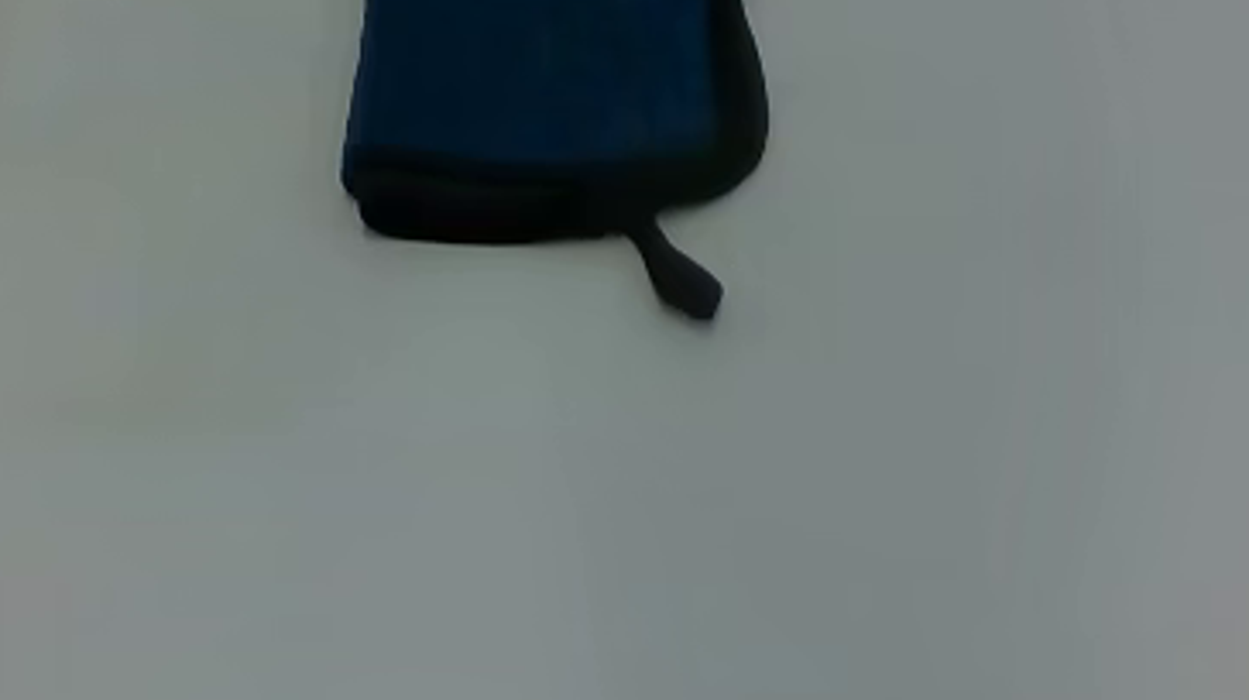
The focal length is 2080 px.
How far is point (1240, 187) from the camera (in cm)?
57.7
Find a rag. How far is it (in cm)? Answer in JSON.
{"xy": [554, 63], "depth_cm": 58.4}
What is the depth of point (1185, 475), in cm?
53.0
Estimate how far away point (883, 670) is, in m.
0.502
